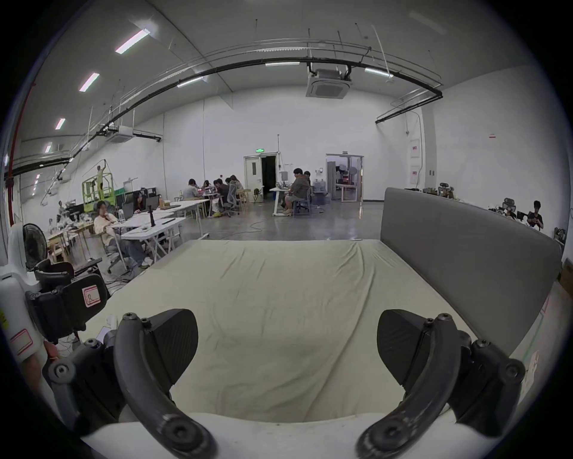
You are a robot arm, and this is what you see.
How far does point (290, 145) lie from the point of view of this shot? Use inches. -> 260.3
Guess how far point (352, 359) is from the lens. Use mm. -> 445
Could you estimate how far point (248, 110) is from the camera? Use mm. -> 6167
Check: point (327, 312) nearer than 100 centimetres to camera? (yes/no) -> yes
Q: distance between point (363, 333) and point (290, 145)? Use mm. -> 7246
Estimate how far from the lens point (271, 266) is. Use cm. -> 111.3
